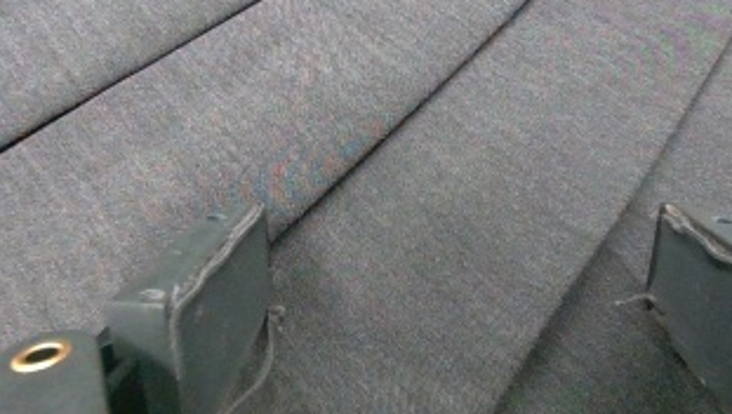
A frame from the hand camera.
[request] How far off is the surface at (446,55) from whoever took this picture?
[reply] 13.0 centimeters
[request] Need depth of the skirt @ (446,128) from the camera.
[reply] 11.9 centimeters
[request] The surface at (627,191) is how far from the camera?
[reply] 10.7 centimeters
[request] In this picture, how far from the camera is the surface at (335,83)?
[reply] 12.8 centimeters
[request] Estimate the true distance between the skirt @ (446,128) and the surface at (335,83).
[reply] 3.0 centimeters
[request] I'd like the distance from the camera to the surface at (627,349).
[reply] 8.8 centimeters
